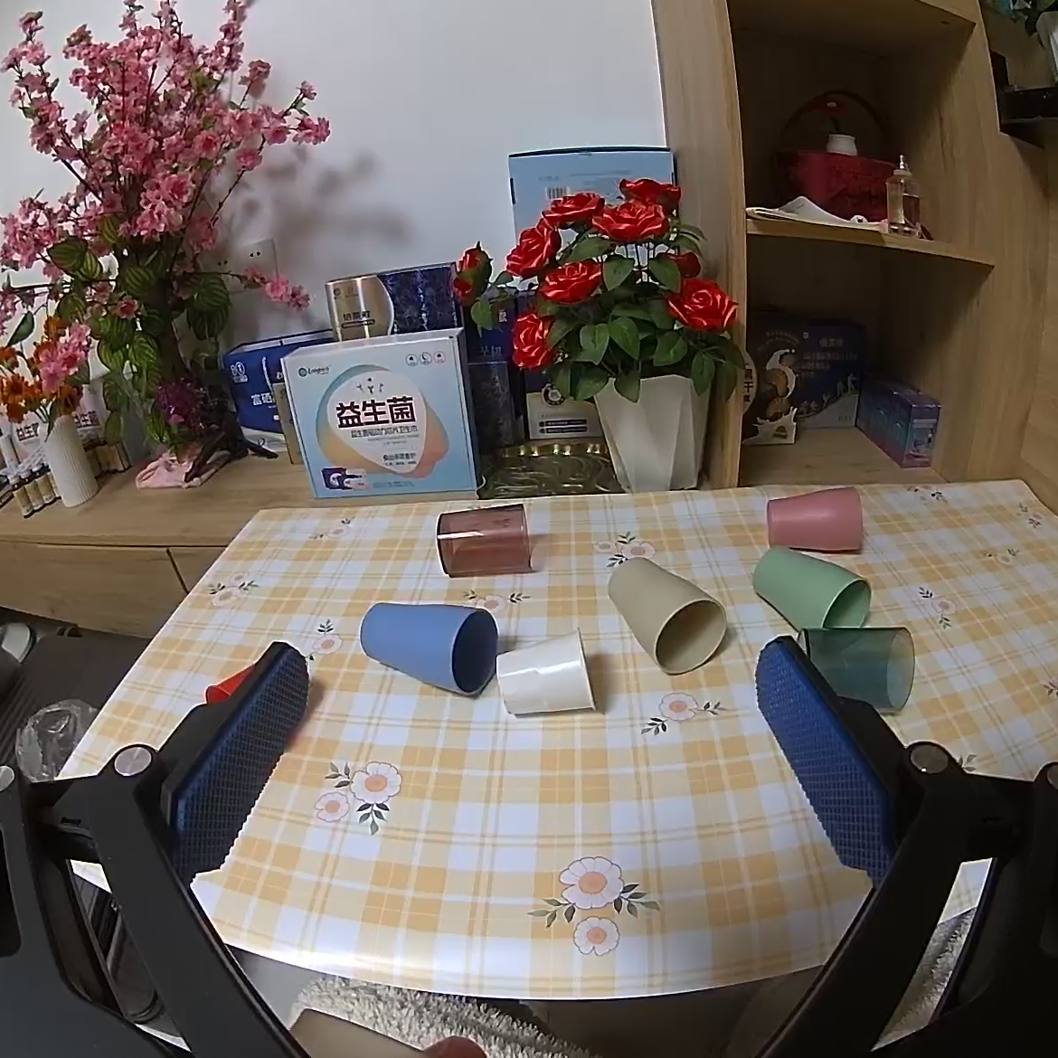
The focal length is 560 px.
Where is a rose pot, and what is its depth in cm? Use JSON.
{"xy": [656, 435], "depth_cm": 70.5}
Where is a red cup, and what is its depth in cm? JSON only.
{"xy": [821, 521], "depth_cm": 54.3}
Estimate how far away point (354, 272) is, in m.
0.975
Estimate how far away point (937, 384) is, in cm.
73.5
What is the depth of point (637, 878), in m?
0.276
